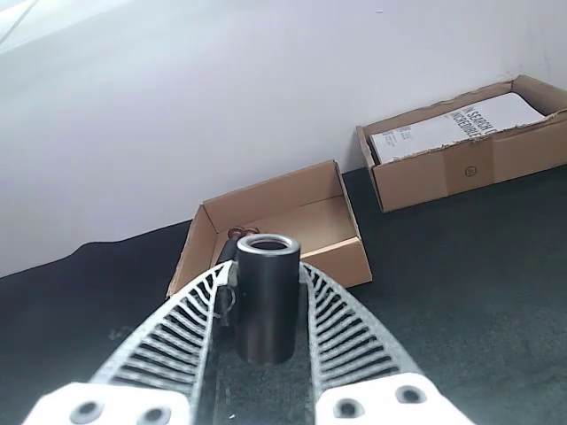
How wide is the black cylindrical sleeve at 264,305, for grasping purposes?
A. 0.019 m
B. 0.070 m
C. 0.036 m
A

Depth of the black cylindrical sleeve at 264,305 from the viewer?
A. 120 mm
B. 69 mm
A

